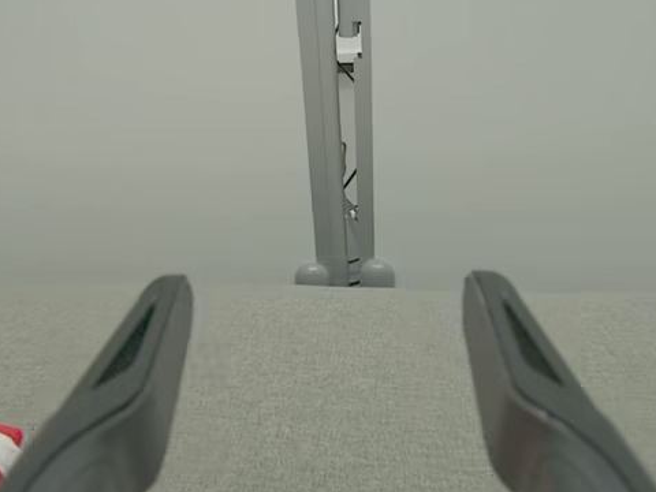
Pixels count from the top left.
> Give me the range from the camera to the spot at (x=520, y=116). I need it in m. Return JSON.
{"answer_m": 0.675}
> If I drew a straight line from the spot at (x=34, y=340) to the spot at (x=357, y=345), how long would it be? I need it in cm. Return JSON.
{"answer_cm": 19.4}
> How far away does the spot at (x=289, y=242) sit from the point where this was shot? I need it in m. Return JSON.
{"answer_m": 0.763}
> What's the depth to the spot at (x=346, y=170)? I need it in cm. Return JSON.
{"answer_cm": 73.0}
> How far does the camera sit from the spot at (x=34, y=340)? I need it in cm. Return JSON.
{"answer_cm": 40.4}
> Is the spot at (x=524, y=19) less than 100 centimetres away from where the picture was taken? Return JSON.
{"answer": true}
